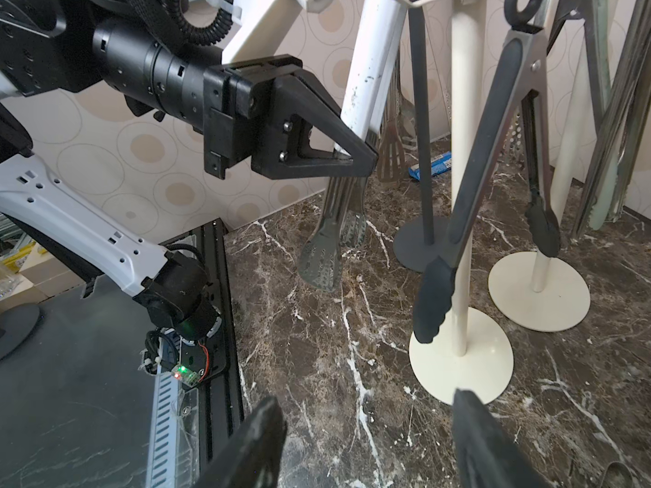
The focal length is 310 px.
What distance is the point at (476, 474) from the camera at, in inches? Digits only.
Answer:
2.9
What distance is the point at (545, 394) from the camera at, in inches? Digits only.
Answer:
14.0
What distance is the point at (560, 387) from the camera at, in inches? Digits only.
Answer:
14.0
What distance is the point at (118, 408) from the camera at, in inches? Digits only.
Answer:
21.0
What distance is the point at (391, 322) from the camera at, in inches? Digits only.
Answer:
19.1
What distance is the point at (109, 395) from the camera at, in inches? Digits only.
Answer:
21.8
